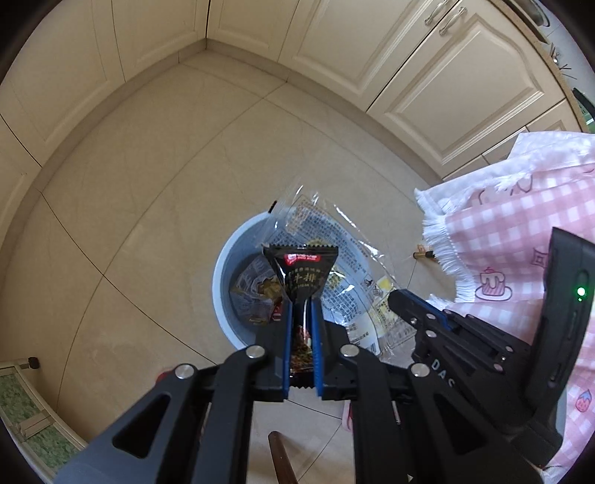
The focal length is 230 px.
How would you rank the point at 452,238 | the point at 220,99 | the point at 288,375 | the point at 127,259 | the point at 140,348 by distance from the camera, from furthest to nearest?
1. the point at 220,99
2. the point at 127,259
3. the point at 140,348
4. the point at 452,238
5. the point at 288,375

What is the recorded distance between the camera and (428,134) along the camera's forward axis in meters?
0.66

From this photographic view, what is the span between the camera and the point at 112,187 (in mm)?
488

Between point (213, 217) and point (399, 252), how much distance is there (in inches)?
23.08

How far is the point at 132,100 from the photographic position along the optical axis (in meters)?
0.56

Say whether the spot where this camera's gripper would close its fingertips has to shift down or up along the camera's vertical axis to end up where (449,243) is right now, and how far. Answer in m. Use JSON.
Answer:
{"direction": "up", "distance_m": 0.041}

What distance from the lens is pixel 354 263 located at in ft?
0.59

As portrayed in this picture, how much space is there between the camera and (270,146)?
66.5 cm

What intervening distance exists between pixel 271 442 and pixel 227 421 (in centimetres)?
58.0

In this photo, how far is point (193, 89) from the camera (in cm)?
63.9

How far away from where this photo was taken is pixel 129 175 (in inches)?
20.20

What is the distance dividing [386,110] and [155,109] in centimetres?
83.0

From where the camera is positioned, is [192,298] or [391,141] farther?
[391,141]

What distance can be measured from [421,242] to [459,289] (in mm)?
579

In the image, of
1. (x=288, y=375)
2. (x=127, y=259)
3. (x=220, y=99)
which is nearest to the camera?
(x=288, y=375)

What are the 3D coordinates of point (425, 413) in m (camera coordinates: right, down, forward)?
(0.036, 0.047, 0.046)

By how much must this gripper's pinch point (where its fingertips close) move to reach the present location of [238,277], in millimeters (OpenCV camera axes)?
(-121, 21, 307)

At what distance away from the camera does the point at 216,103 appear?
650 millimetres

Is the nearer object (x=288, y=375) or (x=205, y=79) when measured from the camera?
(x=288, y=375)

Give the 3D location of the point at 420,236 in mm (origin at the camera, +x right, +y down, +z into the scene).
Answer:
(445, -48, 763)

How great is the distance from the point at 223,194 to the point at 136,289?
34.4 cm

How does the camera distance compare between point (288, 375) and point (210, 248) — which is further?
point (210, 248)

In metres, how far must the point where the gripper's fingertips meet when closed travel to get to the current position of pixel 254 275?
0.35

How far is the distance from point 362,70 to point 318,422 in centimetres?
110.5

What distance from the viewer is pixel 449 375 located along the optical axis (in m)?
0.08

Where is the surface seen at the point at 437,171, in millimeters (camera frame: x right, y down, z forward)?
(554, -312, 766)

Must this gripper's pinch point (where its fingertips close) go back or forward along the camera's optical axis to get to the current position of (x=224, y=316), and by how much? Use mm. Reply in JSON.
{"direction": "forward", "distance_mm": 150}
